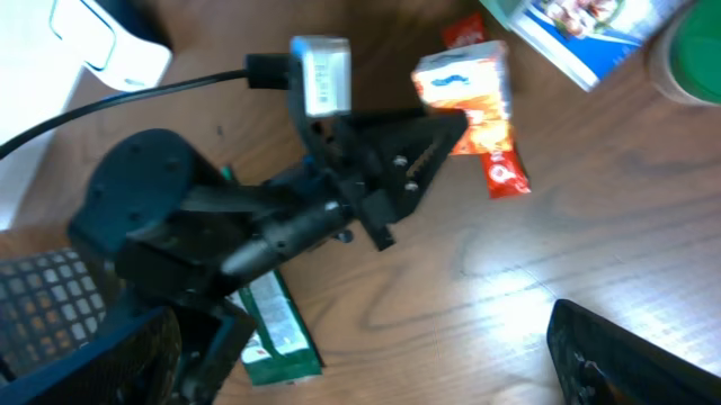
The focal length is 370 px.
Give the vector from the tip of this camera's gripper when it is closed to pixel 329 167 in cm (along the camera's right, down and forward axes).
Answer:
(-1.6, -5.5, 12.2)

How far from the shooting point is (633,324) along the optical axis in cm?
29.8

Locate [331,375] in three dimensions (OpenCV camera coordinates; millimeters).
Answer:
(-33, 231, 481)

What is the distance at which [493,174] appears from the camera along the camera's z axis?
1.053 feet

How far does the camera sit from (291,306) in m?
0.480

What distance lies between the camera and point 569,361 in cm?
8.6

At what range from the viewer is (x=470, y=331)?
1.217ft

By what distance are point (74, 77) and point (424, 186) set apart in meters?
0.675

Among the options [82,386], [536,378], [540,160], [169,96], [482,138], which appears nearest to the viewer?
[82,386]

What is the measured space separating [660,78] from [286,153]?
34.7 cm

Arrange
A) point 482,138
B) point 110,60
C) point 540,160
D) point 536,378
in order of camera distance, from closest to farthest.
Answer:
point 482,138 < point 540,160 < point 536,378 < point 110,60

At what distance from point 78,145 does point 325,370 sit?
2.005 feet

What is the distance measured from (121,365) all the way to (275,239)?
0.157m

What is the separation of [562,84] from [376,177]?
0.183 metres

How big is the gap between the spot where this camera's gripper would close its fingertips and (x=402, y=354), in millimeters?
356

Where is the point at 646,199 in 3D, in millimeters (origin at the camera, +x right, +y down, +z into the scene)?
(221, -1, 276)

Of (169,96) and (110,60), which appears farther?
(169,96)

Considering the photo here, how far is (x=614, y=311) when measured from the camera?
0.994 ft

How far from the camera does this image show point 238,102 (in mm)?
458

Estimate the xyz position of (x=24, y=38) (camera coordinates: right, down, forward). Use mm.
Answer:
(-469, -228, 511)

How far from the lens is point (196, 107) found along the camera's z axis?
49.7cm

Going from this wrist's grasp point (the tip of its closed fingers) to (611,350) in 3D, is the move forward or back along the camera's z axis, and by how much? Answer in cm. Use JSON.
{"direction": "back", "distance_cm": 2.3}

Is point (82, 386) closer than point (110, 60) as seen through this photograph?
Yes

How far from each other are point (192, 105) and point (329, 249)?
27.8 centimetres

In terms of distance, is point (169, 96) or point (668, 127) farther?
point (169, 96)

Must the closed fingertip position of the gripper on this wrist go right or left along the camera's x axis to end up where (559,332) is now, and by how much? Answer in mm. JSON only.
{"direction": "right", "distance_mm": 51}

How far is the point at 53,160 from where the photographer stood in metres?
0.736
